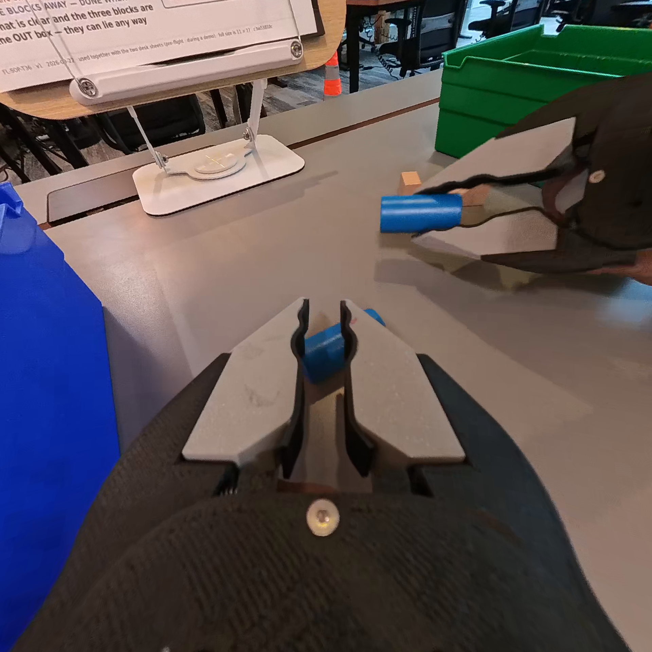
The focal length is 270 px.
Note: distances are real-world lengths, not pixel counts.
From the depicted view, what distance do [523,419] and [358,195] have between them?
289 mm

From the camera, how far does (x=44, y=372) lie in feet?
0.43

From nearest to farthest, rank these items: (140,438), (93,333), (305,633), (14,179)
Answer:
(305,633) < (140,438) < (93,333) < (14,179)

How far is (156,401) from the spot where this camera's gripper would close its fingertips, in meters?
0.14

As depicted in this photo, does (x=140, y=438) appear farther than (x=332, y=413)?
No

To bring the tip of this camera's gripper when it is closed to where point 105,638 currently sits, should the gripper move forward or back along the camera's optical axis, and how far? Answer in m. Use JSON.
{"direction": "back", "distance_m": 0.115}

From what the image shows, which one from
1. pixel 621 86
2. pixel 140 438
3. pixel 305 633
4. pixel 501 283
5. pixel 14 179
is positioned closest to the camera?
pixel 305 633

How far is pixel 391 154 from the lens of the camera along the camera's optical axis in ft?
1.32

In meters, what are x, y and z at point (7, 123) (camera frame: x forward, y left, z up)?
(1.625, 1.893, 1.205)

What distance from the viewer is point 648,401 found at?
16.8cm

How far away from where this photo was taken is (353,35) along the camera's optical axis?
7.542 ft

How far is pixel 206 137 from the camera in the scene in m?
0.50

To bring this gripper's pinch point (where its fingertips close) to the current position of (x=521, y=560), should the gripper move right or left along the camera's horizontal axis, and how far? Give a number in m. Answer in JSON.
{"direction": "right", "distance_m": 0.033}

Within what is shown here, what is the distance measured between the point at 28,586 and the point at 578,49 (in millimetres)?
680

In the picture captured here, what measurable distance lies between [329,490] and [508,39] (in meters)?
0.56

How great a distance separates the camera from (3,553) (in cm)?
7.9

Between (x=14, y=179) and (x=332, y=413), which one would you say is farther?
(x=14, y=179)

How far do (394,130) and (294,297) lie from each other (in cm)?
39.2

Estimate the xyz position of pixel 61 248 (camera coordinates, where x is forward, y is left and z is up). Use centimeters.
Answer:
(30.9, 29.9, 8.8)

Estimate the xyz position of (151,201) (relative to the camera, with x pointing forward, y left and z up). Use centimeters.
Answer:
(35.3, 22.6, 16.1)

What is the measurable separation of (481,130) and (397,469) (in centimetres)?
42.0

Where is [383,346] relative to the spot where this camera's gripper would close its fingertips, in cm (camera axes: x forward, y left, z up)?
(-5.4, -2.1, -2.2)

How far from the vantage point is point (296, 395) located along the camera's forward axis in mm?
79

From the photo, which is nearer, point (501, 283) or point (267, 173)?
point (501, 283)

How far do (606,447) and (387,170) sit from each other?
0.36 m

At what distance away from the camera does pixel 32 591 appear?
0.274 ft

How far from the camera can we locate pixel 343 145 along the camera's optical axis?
1.419ft
